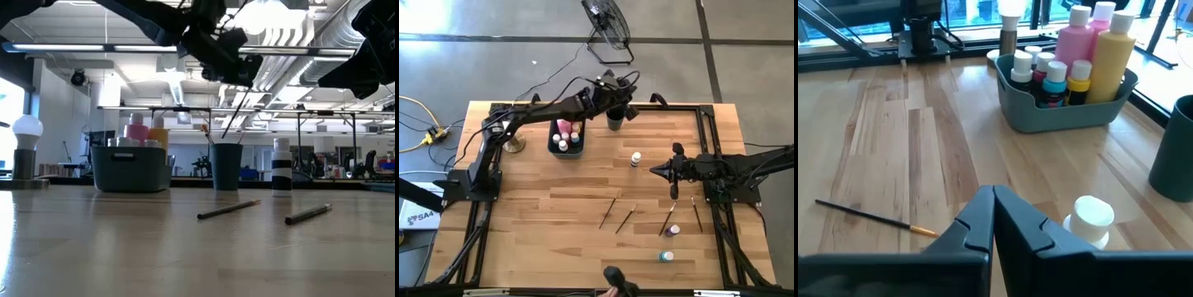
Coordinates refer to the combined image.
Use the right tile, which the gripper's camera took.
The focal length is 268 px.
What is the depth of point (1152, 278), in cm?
3.5
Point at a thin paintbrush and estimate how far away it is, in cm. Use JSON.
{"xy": [874, 218], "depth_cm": 30.3}
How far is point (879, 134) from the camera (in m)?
0.43
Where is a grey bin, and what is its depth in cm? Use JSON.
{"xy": [1064, 111], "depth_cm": 39.2}
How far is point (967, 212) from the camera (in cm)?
7.8
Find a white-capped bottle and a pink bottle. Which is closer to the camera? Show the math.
White-capped bottle: pixel (1089, 219), depth ≈ 18.3 cm
Pink bottle: pixel (1077, 43), depth ≈ 38.4 cm
Comparison: 18.3 < 38.4
Answer: white-capped bottle
